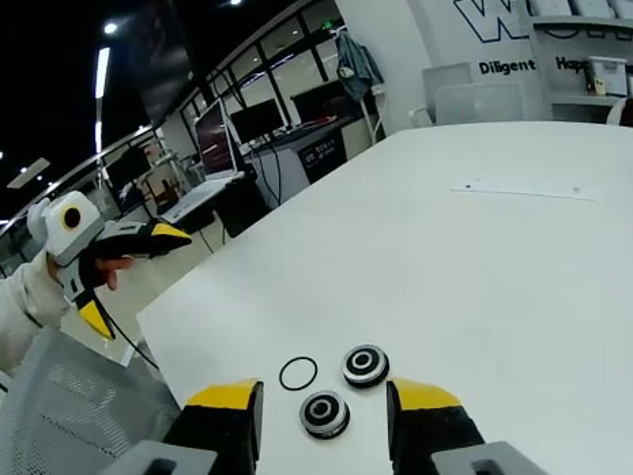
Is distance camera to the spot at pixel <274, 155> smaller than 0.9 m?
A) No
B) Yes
A
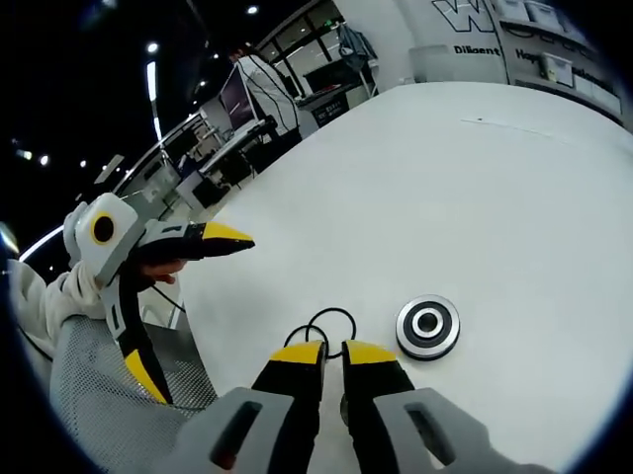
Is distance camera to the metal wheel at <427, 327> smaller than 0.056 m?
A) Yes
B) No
B
